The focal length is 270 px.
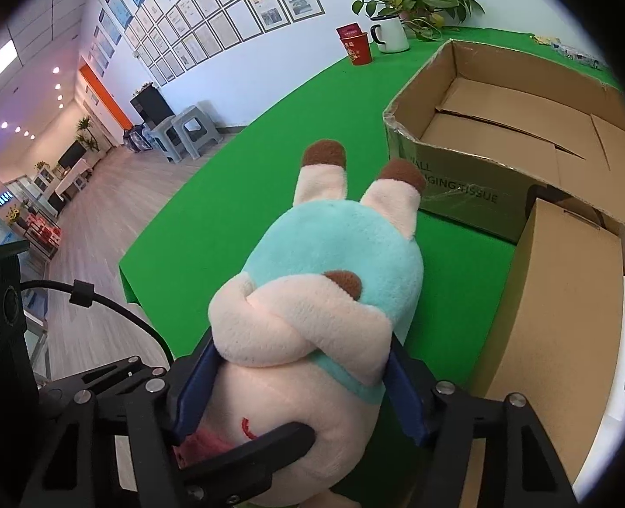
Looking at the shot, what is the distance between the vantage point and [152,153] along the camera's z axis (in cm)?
341.5

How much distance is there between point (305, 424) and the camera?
8.1 centimetres

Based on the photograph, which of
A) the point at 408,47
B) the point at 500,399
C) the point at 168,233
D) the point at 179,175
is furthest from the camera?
the point at 179,175

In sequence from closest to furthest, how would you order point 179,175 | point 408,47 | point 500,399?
1. point 500,399
2. point 408,47
3. point 179,175

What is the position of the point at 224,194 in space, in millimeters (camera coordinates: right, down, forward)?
(-126, -87, 367)

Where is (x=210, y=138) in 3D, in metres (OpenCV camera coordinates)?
(-1.058, -1.224, 2.501)

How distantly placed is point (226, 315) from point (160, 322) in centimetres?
22.4

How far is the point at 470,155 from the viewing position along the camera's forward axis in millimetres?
150

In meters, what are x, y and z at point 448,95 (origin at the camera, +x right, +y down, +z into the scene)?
(0.211, -0.243, 0.320)

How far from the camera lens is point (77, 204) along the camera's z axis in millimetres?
4397

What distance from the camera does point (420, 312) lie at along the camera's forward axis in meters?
0.179

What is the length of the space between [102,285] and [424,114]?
254.8 centimetres

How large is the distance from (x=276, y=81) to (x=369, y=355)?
205.3 cm

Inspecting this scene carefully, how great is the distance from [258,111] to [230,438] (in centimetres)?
241.7

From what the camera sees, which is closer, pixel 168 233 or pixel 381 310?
pixel 381 310

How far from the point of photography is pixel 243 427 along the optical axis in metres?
0.080

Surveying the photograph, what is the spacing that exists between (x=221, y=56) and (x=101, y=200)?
328.8 centimetres

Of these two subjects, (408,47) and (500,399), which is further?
(408,47)

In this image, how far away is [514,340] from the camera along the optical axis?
0.315ft

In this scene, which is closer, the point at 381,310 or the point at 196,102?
the point at 381,310

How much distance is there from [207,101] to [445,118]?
2.740m

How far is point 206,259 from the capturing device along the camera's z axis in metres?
0.295

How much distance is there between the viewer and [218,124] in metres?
2.566
